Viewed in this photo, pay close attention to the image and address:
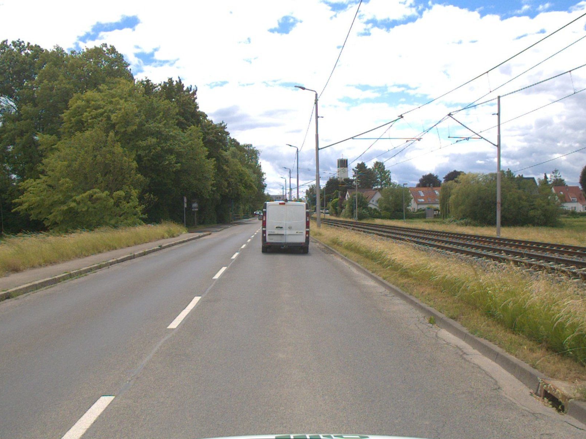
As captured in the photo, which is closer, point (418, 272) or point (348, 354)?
point (348, 354)

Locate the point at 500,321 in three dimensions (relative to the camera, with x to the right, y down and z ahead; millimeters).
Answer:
(2695, 1260, 7699)

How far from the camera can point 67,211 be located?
139 feet

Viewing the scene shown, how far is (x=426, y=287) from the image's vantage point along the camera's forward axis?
35.2ft

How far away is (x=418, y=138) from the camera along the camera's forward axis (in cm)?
3714

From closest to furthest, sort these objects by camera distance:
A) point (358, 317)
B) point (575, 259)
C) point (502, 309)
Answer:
point (502, 309) < point (358, 317) < point (575, 259)

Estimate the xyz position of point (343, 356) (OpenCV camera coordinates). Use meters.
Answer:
(0.55, 1.42, 6.44)

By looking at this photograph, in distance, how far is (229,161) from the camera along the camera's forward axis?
7873 cm

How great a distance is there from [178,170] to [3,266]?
38.7 meters

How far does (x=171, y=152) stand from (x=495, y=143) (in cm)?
2920

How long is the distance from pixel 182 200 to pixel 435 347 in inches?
2307

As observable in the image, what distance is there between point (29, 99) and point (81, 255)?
5019 cm

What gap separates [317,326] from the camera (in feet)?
27.0

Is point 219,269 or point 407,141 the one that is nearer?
point 219,269

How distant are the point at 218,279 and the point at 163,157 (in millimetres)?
39399

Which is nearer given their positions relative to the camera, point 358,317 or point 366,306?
point 358,317

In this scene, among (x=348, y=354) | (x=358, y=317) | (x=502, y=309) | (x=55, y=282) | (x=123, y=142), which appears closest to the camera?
(x=348, y=354)

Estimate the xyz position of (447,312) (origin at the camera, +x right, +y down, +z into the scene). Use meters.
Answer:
(2.24, 1.29, 8.63)

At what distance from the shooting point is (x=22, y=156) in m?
59.0

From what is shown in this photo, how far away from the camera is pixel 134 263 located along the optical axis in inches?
754

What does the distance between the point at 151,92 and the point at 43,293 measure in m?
53.6

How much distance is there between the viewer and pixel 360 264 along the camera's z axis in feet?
54.9

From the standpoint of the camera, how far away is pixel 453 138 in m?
37.5
